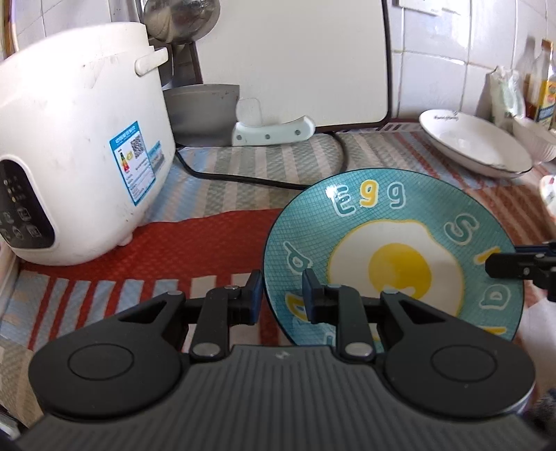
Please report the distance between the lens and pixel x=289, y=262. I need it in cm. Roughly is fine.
around 17 cm
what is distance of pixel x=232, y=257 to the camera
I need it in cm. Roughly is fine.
around 21 cm
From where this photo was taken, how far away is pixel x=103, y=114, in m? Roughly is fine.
around 0.15 m
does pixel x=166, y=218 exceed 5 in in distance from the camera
yes
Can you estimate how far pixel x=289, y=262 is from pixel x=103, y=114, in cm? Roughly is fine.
around 18 cm
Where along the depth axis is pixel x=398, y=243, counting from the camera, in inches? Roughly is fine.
around 8 in
